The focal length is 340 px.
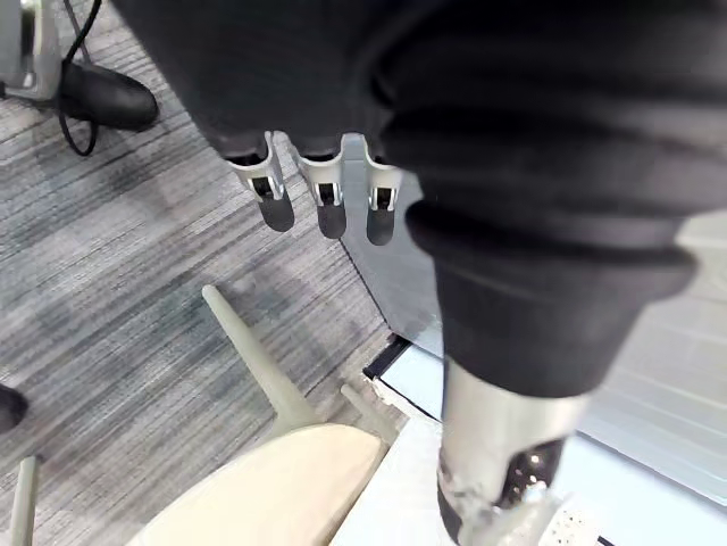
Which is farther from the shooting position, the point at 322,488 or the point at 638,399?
the point at 638,399

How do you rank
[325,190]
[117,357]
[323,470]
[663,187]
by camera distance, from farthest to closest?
[117,357], [323,470], [325,190], [663,187]

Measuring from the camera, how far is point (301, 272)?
2.306ft

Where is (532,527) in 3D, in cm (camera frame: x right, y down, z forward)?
(5.0, 7.6, 10.7)

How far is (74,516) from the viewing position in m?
0.57

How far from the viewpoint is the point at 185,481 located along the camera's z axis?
0.67 m

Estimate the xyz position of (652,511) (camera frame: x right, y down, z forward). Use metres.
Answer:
(0.378, 0.305, 0.456)

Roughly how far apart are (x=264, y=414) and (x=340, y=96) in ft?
2.54

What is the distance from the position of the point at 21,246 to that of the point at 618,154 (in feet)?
2.21

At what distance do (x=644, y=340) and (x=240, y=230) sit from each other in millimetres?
595

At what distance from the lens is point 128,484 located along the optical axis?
61.0cm

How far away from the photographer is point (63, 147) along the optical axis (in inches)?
18.59

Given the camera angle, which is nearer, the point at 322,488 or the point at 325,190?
the point at 325,190

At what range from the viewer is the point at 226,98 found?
66mm

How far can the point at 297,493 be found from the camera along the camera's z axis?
27.7 centimetres

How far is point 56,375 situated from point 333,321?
47.2 cm

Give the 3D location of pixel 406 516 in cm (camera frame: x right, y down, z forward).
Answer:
(2.8, 19.2, 28.4)

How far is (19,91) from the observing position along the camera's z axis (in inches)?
15.76

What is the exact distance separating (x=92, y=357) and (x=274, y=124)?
0.65m

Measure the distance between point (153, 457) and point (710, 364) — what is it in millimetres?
802

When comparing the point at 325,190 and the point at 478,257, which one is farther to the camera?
the point at 325,190

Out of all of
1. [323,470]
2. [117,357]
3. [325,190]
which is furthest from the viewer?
[117,357]

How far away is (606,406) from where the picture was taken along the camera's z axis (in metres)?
0.47
